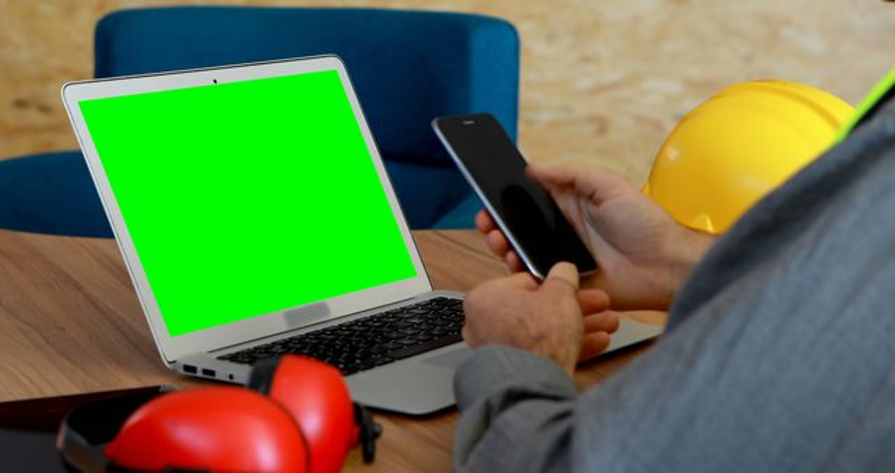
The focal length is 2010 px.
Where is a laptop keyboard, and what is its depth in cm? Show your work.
Pixel: (372, 336)
Endpoints: (218, 358), (462, 322)
Span in pixels = √((462 − 218)² + (358 − 322)²) = 247 px
Real span ≈ 19.1 cm
Depth = focal length × real span / span in pixels = 2010 × 19.1 / 247 = 155.4 cm
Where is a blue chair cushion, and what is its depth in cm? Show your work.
Pixel: (368, 49)
Endpoints: (99, 28), (515, 83)
Span in pixels = √((515 − 99)² + (83 − 28)²) = 420 px
Real span ≈ 50.5 cm
Depth = focal length × real span / span in pixels = 2010 × 50.5 / 420 = 241.7 cm
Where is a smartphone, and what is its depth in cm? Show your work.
Pixel: (512, 193)
Endpoints: (452, 116), (583, 274)
Span in pixels = √((583 − 452)² + (274 − 116)²) = 205 px
Real span ≈ 16.7 cm
Depth = focal length × real span / span in pixels = 2010 × 16.7 / 205 = 163.7 cm
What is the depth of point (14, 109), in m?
3.18
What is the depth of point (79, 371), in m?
1.50
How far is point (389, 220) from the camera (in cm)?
171.2
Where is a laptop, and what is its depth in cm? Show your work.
Pixel: (269, 228)
Endpoints: (80, 81), (453, 400)
Span in pixels = √((453 − 80)² + (400 − 81)²) = 491 px
Real span ≈ 39.1 cm
Depth = focal length × real span / span in pixels = 2010 × 39.1 / 491 = 160.1 cm
